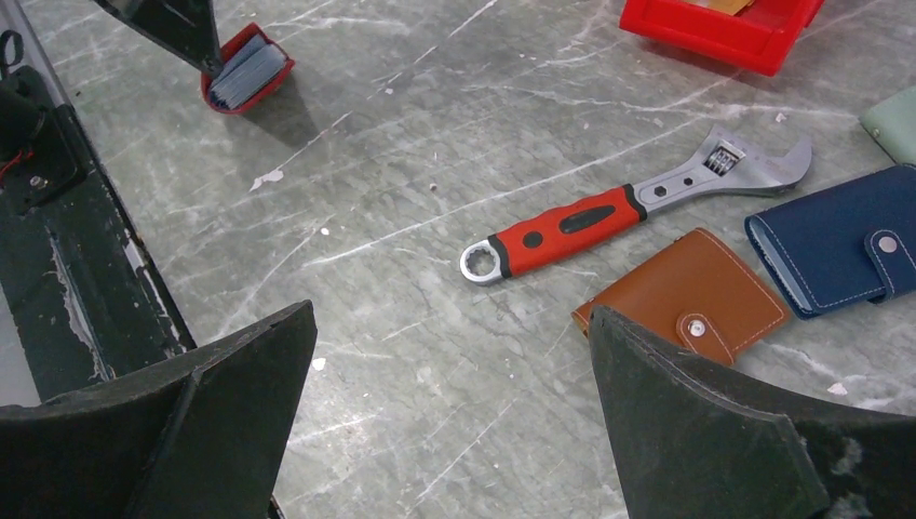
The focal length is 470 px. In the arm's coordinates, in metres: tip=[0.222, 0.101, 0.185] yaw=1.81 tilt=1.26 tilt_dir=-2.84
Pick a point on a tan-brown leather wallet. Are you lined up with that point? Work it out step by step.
Tan-brown leather wallet: pixel (691, 294)
Spot straight below the gripper: (508, 385)
Offset right in the picture ≈ 0.118 m
Offset up in the picture ≈ 0.049 m
Picture right, in the arm's axes = (cos(yaw), sin(yaw)) = (cos(1.81), sin(1.81)) = (-0.237, 0.972)
Picture up, in the arm's axes = (-sin(yaw), cos(yaw)) = (-0.972, -0.237)
Move = offset right × picture right + offset up × picture up = 0.118 × (-0.237, 0.972) + 0.049 × (-0.972, -0.237) = (-0.076, 0.103) m
Target = tip + move = (0.222, 0.101) + (-0.076, 0.103) = (0.146, 0.204) m
Distance to move = √((-0.076)² + 0.103²) = 0.128 m
Lined up (within 0.02 m)? 0.128 ≥ 0.02, so no
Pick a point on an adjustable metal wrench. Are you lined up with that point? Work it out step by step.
Adjustable metal wrench: pixel (729, 167)
Spot straight below the gripper: (508, 385)
Offset right in the picture ≈ 0.160 m
Offset up in the picture ≈ 0.143 m
Picture right, in the arm's axes = (cos(yaw), sin(yaw)) = (cos(1.81), sin(1.81)) = (-0.237, 0.972)
Picture up, in the arm's axes = (-sin(yaw), cos(yaw)) = (-0.972, -0.237)
Move = offset right × picture right + offset up × picture up = 0.160 × (-0.237, 0.972) + 0.143 × (-0.972, -0.237) = (-0.177, 0.122) m
Target = tip + move = (0.222, 0.101) + (-0.177, 0.122) = (0.045, 0.223) m
Distance to move = √((-0.177)² + 0.122²) = 0.215 m
Lined up (within 0.02 m)? 0.215 ≥ 0.02, so no
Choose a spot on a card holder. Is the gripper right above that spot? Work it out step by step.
Card holder: pixel (834, 238)
Spot straight below the gripper: (508, 385)
Offset right in the picture ≈ 0.205 m
Offset up in the picture ≈ 0.081 m
Picture right, in the arm's axes = (cos(yaw), sin(yaw)) = (cos(1.81), sin(1.81)) = (-0.237, 0.972)
Picture up, in the arm's axes = (-sin(yaw), cos(yaw)) = (-0.972, -0.237)
Move = offset right × picture right + offset up × picture up = 0.205 × (-0.237, 0.972) + 0.081 × (-0.972, -0.237) = (-0.127, 0.180) m
Target = tip + move = (0.222, 0.101) + (-0.127, 0.180) = (0.095, 0.281) m
Distance to move = √((-0.127)² + 0.180²) = 0.220 m
Lined up (within 0.02 m)? 0.220 ≥ 0.02, so no
